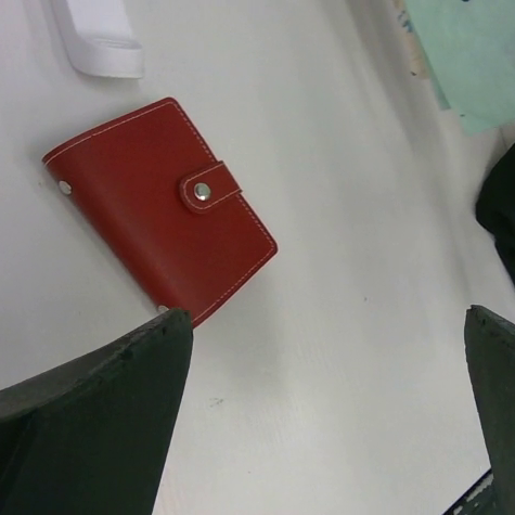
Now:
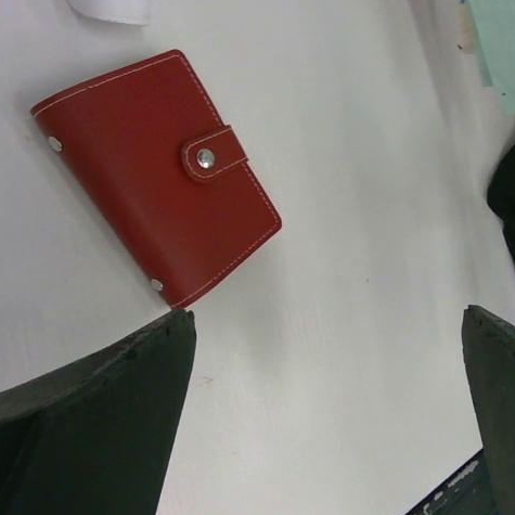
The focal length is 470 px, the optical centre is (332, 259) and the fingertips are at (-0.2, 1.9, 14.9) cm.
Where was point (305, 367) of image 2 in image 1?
[310, 387]
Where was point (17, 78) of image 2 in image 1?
[30, 133]
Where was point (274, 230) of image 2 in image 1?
[271, 254]
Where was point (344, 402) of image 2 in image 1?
[350, 420]
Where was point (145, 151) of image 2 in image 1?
[147, 188]
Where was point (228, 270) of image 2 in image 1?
[229, 293]
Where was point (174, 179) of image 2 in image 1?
[174, 212]
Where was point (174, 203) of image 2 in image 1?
[175, 233]
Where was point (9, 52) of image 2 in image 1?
[21, 110]
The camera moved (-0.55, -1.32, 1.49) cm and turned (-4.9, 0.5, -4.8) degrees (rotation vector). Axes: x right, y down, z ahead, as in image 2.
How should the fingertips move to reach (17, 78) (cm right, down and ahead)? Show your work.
Same point in image 1: (30, 133)
Lens distortion: small
With the camera's turn undone = (30, 133) rotated by (4.9, -0.5, 4.8) degrees = (29, 62)
Shift in y = 62 - 78 = -16 px
Pixels from centre = 62 - 259 = -197 px
Depth = (focal length · move down - pixels from centre · move ahead) / shift = (470 · (-1.32) - (-197) · 1.49) / (-16) = (-620.4 - (-293.53)) / (-16) = -326.87 / (-16) = 20.4 cm
Right of the camera ≈ -13.9 cm
Down from the camera ≈ -8.0 cm
From the fingertips = (right, down, depth) - fingertips = (-13.9, -8.0, 20.4) - (-0.2, 1.9, 14.9) = (-13.7, -9.9, 5.5) cm
Between the fingers? no
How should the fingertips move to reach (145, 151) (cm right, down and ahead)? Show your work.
Same point in image 1: (147, 188)
Lens distortion: small
With the camera's turn undone = (147, 188) rotated by (4.9, -0.5, 4.8) degrees = (147, 130)
Shift in y = 130 - 151 = -21 px
Pixels from centre = 130 - 259 = -129 px
Depth = (focal length · move down - pixels from centre · move ahead) / shift = (470 · (-1.32) - (-129) · 1.49) / (-21) = (-620.4 - (-192.21)) / (-21) = -428.19 / (-21) = 20.4 cm
Right of the camera = (x - centre x) · depth / focal length = (145 - 332) · 20.4 / 470 = -8.1 cm
Down from the camera = (y - centre y) · depth / focal length = (151 - 259) · 20.4 / 470 = -4.7 cm
From the fingertips = (right, down, depth) - fingertips = (-8.1, -4.7, 20.4) - (-0.2, 1.9, 14.9) = (-7.9, -6.6, 5.5) cm
Between the fingers? no
